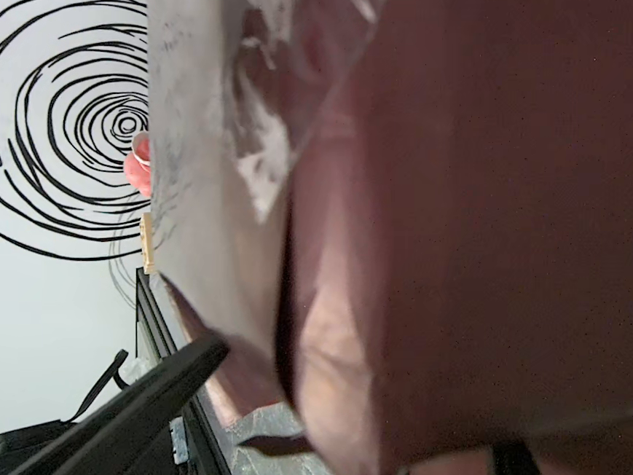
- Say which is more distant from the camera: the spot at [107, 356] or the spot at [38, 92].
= spot at [107, 356]
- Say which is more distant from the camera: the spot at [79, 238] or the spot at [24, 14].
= spot at [79, 238]
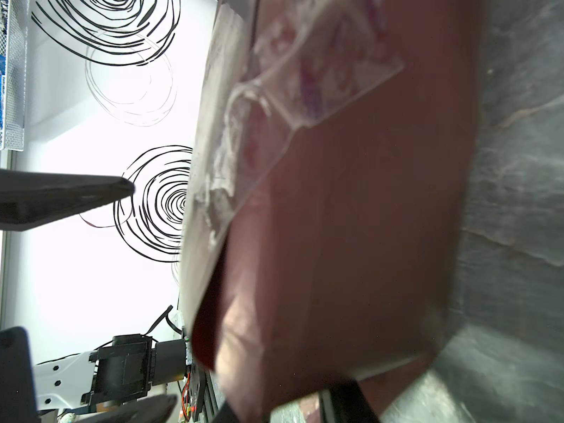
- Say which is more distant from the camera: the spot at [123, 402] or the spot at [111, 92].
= spot at [111, 92]
